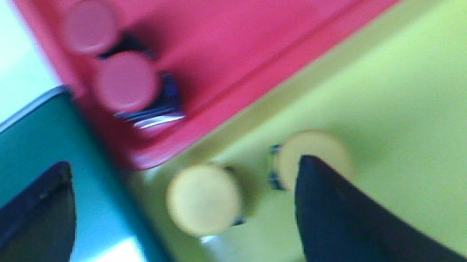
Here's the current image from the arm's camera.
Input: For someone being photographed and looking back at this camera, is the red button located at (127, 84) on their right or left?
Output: right
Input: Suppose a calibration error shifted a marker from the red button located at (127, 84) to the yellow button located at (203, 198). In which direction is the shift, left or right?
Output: right
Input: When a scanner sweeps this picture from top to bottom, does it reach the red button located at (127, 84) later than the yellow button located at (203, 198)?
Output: no
